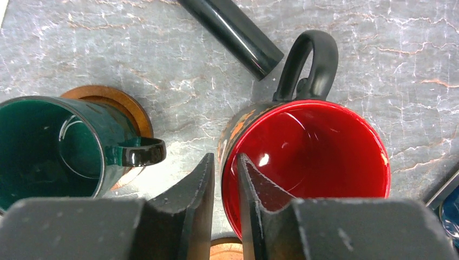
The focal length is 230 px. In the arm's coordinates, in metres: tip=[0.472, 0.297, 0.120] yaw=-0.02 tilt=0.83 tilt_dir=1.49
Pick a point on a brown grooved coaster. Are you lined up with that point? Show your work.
Brown grooved coaster: at (94, 93)
Where the gripper would land if lowered straight down: (226, 157)
Error right in the picture ~ -0.126 m
Error up in the picture ~ 0.048 m
Picture right, in the arm's axes = (cos(yaw), sin(yaw)) = (cos(-0.02), sin(-0.02)) = (1.000, -0.020)
Picture up, in the arm's axes = (-sin(yaw), cos(yaw)) = (0.020, 1.000)
Move = error right * picture right + error up * picture up = -0.126 * (1.000, -0.020) + 0.048 * (0.020, 1.000) = (-0.125, 0.051) m
Target = tip + move = (0.472, 0.297) + (-0.125, 0.051) = (0.347, 0.348) m
Distance to move = sqrt((-0.125)**2 + 0.051**2) = 0.135 m
Lined up (within 0.02 m)? 0.135 >= 0.02, so no
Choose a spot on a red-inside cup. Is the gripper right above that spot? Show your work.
Red-inside cup: at (309, 143)
Where the gripper would land if lowered straight down: (226, 157)
Error right in the picture ~ 0.081 m
Error up in the picture ~ 0.001 m
Picture right, in the arm's axes = (cos(yaw), sin(yaw)) = (cos(-0.02), sin(-0.02)) = (1.000, -0.020)
Picture up, in the arm's axes = (-sin(yaw), cos(yaw)) = (0.020, 1.000)
Move = error right * picture right + error up * picture up = 0.081 * (1.000, -0.020) + 0.001 * (0.020, 1.000) = (0.081, -0.001) m
Target = tip + move = (0.472, 0.297) + (0.081, -0.001) = (0.553, 0.296) m
Distance to move = sqrt(0.081**2 + (-0.001)**2) = 0.081 m
Lined up (within 0.02 m)? 0.081 >= 0.02, so no
